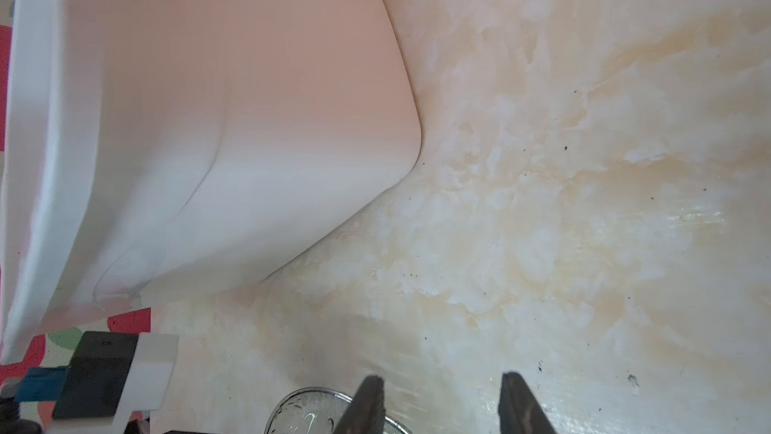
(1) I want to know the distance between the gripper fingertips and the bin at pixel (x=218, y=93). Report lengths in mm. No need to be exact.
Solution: 133 millimetres
